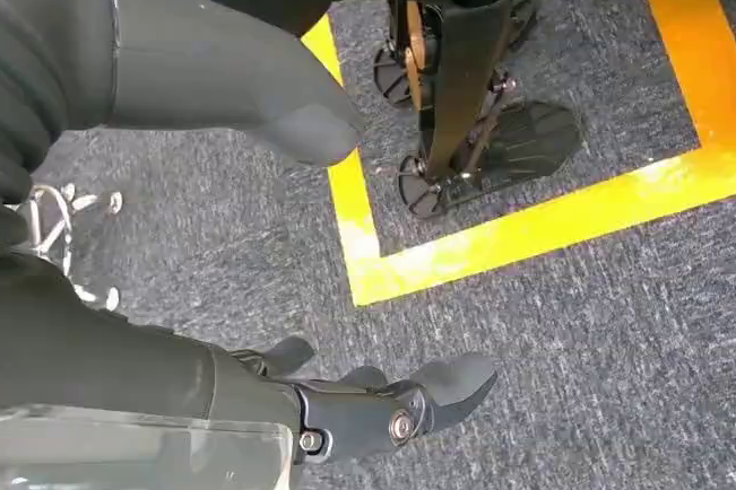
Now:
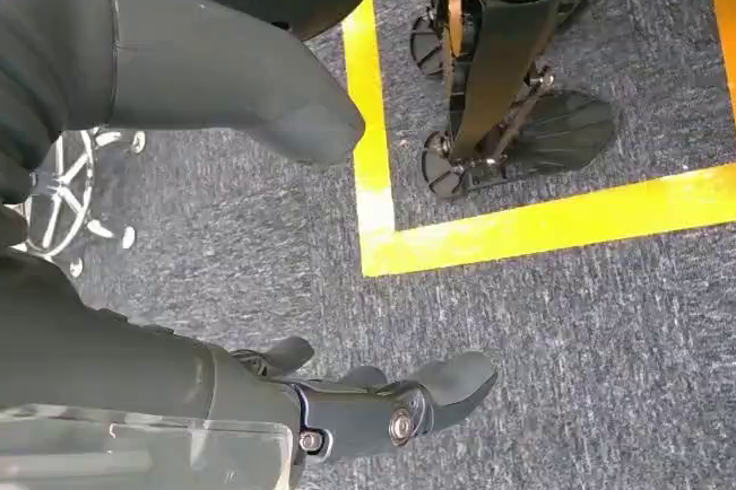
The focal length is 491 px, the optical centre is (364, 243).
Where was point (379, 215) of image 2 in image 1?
[363, 244]
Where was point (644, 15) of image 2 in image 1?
[590, 25]
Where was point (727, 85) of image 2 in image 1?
[676, 79]
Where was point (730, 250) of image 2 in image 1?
[707, 231]
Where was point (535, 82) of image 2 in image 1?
[498, 89]
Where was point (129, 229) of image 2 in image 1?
[112, 290]
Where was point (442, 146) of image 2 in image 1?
[417, 167]
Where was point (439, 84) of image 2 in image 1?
[406, 110]
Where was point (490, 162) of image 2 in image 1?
[465, 176]
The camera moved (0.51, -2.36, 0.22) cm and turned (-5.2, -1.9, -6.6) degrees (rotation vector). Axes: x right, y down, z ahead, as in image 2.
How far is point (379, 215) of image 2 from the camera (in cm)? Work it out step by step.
Same point in image 1: (363, 244)
Lens distortion: small
Corrected for the turn = (363, 244) rotated by (5.2, 1.9, 6.6) degrees = (382, 200)
Shift in y = 200 - 215 = -15 px
Pixels from centre = 200 - 243 = -43 px
Depth = (focal length * move down - pixels from centre * move ahead) / shift = (491 * (-2.36) - (-43) * 0.22) / (-15) = (-1158.76 - (-9.46)) / (-15) = -1149.3 / (-15) = 76.6 cm
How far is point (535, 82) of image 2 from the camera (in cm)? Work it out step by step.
Same point in image 1: (498, 89)
Lens distortion: small
Corrected for the turn = (498, 89) rotated by (5.2, 1.9, 6.6) degrees = (541, 55)
Shift in y = 55 - 82 = -27 px
Pixels from centre = 55 - 243 = -188 px
Depth = (focal length * move down - pixels from centre * move ahead) / shift = (491 * (-2.36) - (-188) * 0.22) / (-27) = (-1158.76 - (-41.36)) / (-27) = -1117.4 / (-27) = 41.4 cm
